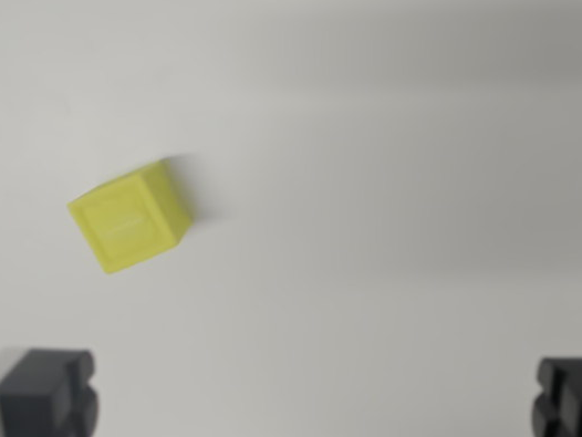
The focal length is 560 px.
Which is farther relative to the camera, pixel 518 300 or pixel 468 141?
pixel 518 300

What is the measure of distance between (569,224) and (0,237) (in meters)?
0.432

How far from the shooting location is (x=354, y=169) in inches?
16.35

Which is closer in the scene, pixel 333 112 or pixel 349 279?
pixel 333 112

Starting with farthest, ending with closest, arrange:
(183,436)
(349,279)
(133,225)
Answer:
(183,436), (349,279), (133,225)

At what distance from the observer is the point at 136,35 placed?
392 millimetres

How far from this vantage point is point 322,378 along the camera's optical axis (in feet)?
1.531

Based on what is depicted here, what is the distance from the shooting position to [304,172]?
1.367ft

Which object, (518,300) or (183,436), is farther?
(183,436)

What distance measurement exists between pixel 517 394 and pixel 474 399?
0.119ft

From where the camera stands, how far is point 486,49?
38.9 cm

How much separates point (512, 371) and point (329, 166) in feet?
0.764

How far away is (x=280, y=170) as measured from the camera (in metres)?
0.417

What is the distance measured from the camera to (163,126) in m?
0.409

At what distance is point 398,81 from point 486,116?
70 millimetres

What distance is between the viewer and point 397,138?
1.339 feet

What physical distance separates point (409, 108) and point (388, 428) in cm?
27.1

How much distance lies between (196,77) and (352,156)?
12.4 cm

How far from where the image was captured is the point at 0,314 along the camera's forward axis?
45.3 cm

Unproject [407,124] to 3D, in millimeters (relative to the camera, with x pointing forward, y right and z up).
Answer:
(405, 85, 69)

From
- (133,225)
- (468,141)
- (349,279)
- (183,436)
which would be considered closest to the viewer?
(133,225)

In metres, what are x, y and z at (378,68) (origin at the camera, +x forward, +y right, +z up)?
(0.394, 0.062, 0.106)

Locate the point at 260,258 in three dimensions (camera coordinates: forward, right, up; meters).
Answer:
(0.437, -0.024, -0.031)
